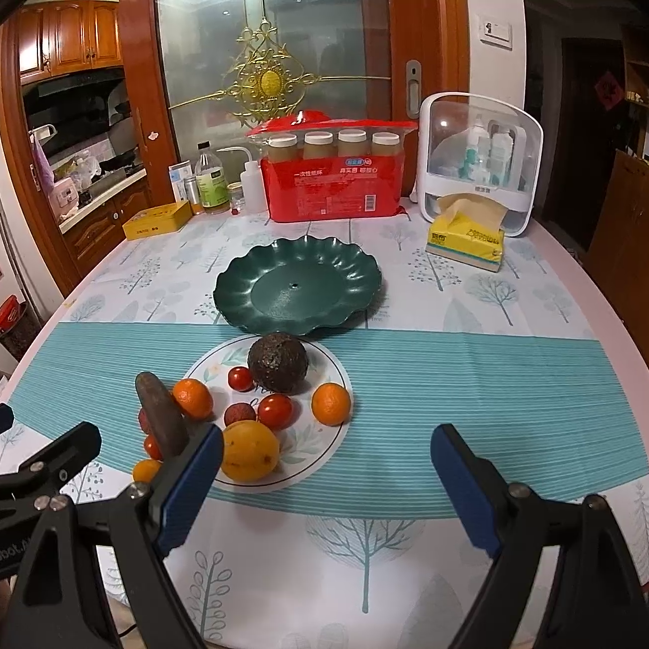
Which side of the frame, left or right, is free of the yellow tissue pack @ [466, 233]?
left
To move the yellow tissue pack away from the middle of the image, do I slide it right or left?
right
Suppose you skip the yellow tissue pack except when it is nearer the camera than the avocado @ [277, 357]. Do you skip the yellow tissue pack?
yes
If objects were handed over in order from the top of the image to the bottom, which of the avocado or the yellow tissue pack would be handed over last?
the avocado
